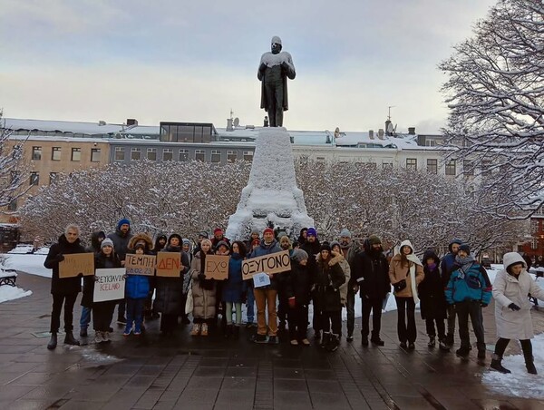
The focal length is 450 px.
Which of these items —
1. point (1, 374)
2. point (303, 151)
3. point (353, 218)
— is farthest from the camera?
point (303, 151)

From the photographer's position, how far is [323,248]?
7.69 metres

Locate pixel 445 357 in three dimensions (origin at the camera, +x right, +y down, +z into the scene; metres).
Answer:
(2.81, 2.48, 7.25)

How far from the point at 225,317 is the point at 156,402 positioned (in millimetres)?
3505

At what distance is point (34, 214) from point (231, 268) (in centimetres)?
3135

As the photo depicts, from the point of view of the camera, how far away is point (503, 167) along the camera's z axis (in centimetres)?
1611

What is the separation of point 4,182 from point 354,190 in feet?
70.6

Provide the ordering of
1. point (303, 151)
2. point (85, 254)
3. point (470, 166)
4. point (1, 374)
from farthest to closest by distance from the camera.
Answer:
1. point (303, 151)
2. point (470, 166)
3. point (85, 254)
4. point (1, 374)

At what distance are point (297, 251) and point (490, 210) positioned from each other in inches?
508

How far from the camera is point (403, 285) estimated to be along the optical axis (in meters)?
7.75

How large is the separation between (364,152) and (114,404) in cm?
5330

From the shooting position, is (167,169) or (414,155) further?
(414,155)

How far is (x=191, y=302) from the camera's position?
836 centimetres

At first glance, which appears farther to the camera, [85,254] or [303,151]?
[303,151]

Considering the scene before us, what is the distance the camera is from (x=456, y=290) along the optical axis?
7.55 m

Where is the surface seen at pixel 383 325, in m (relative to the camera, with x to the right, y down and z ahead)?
(2.56, 2.77, 10.33)

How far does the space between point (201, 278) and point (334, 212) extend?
22.1 meters

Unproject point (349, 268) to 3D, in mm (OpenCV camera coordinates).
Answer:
(1333, 1099, 7695)

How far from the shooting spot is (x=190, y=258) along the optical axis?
9859 millimetres

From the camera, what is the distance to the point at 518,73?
47.3 ft

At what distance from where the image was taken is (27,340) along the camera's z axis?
24.9 ft

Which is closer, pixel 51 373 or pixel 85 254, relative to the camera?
pixel 51 373

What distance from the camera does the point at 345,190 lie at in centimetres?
3120
